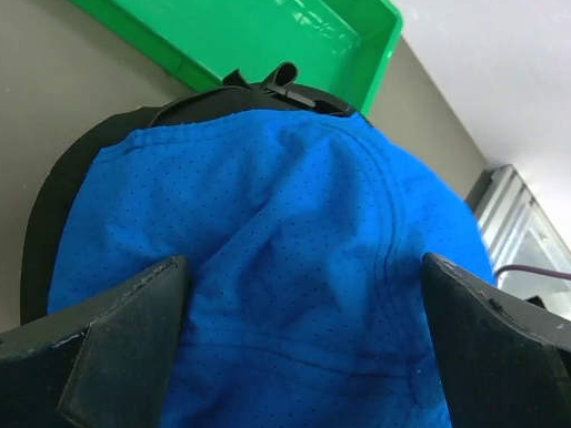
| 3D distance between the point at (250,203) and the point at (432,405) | 9cm. |
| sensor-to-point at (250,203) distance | 14cm. |
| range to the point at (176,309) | 14cm. |
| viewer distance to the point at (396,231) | 14cm. |
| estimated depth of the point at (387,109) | 58cm. |
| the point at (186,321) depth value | 14cm. |
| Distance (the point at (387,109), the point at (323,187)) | 47cm. |
